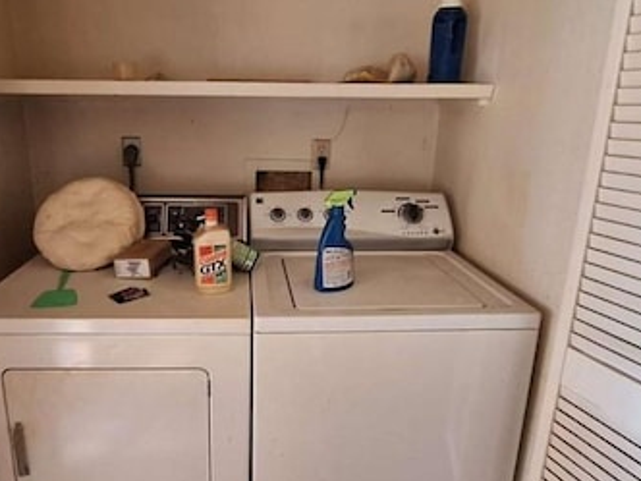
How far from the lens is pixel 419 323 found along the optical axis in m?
1.31

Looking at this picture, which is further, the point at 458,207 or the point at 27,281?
the point at 458,207

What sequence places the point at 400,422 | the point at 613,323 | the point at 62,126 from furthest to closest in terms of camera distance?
the point at 62,126
the point at 400,422
the point at 613,323

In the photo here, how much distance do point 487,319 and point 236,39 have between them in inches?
52.8

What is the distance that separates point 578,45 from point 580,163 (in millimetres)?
283

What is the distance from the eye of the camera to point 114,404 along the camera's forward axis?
1.26 metres

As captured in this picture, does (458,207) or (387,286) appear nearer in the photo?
(387,286)

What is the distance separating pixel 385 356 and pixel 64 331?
82 centimetres

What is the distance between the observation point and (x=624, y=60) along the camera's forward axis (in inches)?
42.7

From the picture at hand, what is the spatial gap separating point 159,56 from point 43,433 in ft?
4.43

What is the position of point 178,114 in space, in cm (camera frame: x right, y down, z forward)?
(-57, -50, 189)

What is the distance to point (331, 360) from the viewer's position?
4.25 feet

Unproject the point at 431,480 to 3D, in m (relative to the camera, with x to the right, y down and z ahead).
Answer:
(0.30, 0.67, 1.45)

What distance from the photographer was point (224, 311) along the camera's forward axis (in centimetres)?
128

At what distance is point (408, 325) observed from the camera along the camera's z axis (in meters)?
1.31

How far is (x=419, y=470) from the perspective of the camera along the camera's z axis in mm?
1435

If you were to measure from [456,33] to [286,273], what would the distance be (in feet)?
3.24

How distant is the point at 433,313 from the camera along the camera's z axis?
1.32 metres

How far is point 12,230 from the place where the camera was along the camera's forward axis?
5.60 ft

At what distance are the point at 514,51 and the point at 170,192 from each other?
1305mm

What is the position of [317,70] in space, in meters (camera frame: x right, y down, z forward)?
(-0.03, -0.67, 1.95)

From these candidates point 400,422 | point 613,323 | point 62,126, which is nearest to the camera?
point 613,323
